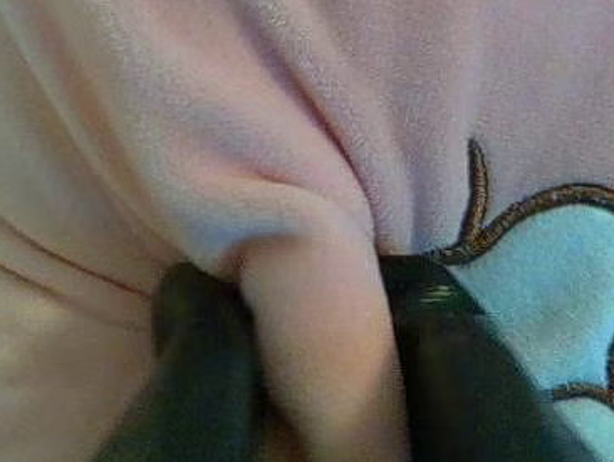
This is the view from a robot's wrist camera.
Question: What's the depth to point (482, 422)? Answer in m. Roughly is fine. Just the number.
Answer: 0.06

Question: Where along the depth axis is point (450, 405), counting from the camera? Answer in m. Roughly is fine. Just the number.
Answer: 0.07

Question: Estimate how far from the lens point (430, 360) is. Answer in m. Roughly is fine. Just the number.
Answer: 0.07

Question: Along the viewing direction, how far away is point (487, 128)? Answer in m. Roughly is fine. Just the number.
Answer: 0.09

Question: Check whether the distance from the camera to point (79, 215) is below 0.05 m. Answer yes or no.
Answer: no

Question: Along the viewing direction, how far away is point (42, 420)? Answer in m. Roughly is fine. Just the number.
Answer: 0.10

Question: Not the pixel distance, the real one: how far is point (482, 422) from point (42, 420)? Answer in m. Roughly is fine. Just the number.
Answer: 0.07

